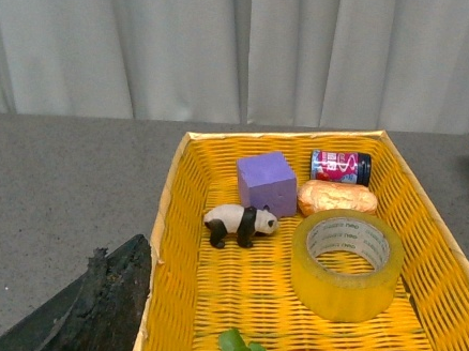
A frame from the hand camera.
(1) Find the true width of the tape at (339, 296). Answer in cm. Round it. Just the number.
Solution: 10
